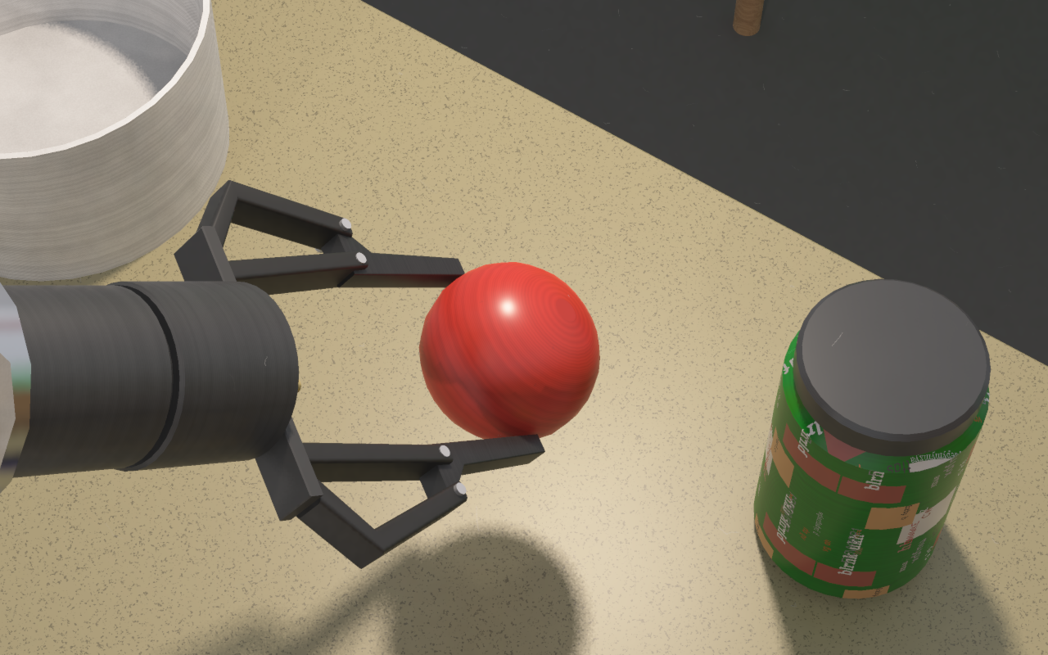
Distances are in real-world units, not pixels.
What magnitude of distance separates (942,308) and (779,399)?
72mm

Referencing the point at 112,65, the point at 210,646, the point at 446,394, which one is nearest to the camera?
the point at 446,394

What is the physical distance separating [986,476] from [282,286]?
1.131 ft

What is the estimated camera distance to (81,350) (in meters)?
0.570

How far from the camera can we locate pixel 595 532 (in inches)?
33.17

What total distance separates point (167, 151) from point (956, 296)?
1.103m

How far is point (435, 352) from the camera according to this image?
0.732m

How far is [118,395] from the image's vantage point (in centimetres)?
57.9

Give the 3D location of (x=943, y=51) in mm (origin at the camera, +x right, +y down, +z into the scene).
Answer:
(432, -284, 1996)

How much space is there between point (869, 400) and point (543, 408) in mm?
122

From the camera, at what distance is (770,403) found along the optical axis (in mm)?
880

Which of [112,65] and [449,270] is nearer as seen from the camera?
[449,270]

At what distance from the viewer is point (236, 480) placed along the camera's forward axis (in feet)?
2.809

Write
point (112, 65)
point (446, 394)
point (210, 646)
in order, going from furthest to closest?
point (112, 65) > point (210, 646) > point (446, 394)

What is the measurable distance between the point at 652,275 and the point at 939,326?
8.00 inches

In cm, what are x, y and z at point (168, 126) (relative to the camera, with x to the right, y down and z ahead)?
(-16.0, -9.0, 87.2)

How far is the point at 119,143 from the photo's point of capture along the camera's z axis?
2.798ft

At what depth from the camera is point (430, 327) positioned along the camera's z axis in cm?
73.8

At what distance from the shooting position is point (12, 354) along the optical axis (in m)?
0.539

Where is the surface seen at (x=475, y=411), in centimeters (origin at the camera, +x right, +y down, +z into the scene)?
(-1.8, 3.2, 72.9)

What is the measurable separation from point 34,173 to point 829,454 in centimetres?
36.6

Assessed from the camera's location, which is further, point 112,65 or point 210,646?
point 112,65
